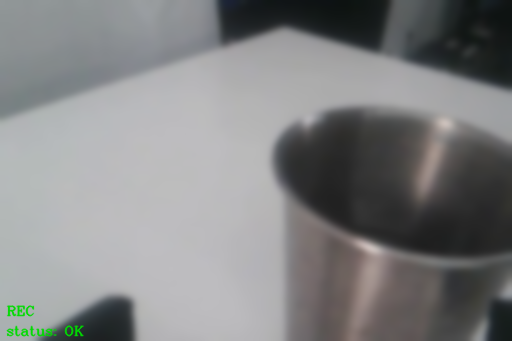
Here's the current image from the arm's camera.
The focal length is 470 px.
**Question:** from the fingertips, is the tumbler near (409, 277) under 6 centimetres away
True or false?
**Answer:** true

